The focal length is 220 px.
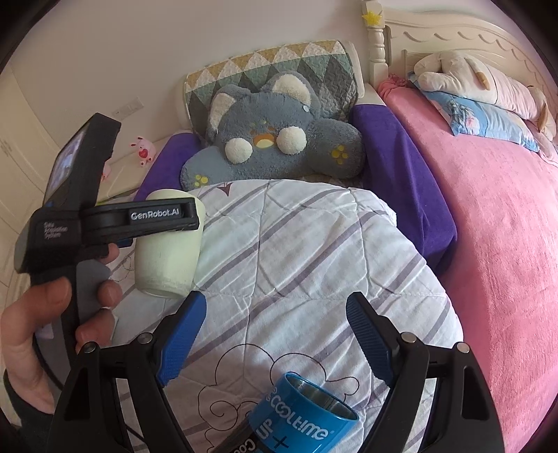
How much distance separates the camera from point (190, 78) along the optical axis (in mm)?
672

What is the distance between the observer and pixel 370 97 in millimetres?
620

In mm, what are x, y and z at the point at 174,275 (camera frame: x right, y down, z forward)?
(-95, 35, 187)

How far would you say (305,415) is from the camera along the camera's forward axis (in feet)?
0.294

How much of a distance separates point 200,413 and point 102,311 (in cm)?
13.1

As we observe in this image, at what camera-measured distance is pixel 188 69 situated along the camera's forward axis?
2.386 feet

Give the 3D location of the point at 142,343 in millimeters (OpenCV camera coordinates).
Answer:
(-54, 42, 68)

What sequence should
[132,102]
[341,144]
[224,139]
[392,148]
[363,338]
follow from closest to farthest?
1. [363,338]
2. [392,148]
3. [341,144]
4. [224,139]
5. [132,102]

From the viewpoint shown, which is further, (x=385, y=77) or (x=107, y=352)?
(x=385, y=77)

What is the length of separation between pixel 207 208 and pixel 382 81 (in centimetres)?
92.0

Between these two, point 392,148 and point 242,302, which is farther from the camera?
point 392,148

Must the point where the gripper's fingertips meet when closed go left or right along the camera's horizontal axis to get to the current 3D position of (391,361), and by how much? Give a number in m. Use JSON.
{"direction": "right", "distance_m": 0.043}

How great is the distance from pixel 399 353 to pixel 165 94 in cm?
127.1

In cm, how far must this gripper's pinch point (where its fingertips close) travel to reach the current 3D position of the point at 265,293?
7.3

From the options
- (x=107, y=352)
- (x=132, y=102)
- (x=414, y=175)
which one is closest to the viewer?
(x=107, y=352)

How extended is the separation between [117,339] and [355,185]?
28.40 inches

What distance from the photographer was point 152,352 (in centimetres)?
6.6

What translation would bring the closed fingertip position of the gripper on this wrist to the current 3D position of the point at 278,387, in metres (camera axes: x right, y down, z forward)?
(0.001, 0.061, -0.013)

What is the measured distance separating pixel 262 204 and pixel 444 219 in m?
0.369

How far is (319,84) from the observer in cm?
60.8

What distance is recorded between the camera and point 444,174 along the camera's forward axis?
1.297 feet

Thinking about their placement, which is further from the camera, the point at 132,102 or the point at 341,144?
the point at 132,102

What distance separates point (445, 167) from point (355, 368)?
0.536m

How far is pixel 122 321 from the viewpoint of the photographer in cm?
21.8

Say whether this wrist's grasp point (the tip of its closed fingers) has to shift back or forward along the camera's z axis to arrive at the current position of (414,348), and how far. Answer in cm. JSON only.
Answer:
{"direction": "back", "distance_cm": 6.6}

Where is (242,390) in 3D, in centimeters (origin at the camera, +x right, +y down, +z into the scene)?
(-2.9, 13.5, 15.5)

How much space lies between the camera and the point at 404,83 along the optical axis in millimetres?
623
